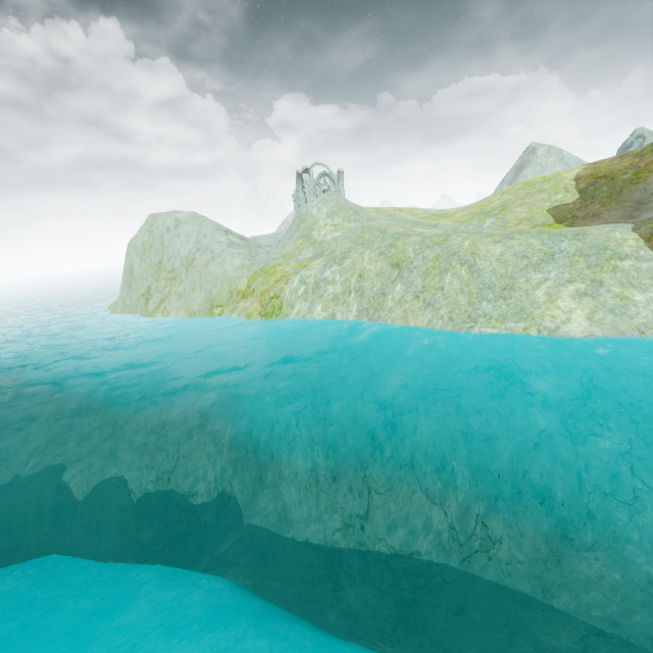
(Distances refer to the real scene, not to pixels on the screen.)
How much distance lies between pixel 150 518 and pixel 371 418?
12583mm

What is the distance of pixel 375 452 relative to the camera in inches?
499

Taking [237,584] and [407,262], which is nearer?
[237,584]

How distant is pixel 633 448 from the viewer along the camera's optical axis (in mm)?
9250

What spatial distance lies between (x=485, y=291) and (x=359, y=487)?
32.7ft

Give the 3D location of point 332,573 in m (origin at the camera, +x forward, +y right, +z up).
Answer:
(10.96, 0.19, -8.31)

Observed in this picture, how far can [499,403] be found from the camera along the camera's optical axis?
37.2ft

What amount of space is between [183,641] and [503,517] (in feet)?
30.1

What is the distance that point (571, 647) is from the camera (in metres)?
7.25

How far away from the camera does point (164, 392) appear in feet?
67.1

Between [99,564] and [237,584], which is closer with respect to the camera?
[99,564]

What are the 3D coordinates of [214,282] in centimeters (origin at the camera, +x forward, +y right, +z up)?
(2491, -852, 339)

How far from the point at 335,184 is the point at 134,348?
40.0 m

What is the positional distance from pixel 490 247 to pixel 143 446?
21.0 m

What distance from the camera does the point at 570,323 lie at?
12258 mm

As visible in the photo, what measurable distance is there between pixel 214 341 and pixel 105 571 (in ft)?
51.0

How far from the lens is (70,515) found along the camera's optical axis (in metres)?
16.6

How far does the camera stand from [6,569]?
7953 millimetres

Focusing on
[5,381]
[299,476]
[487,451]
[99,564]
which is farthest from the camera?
[5,381]

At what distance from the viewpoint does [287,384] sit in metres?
16.3

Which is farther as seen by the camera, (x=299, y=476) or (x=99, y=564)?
(x=299, y=476)

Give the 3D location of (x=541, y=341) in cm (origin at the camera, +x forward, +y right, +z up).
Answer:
(1222, 804, -55)

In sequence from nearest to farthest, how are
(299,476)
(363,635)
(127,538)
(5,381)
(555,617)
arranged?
(555,617), (363,635), (299,476), (127,538), (5,381)
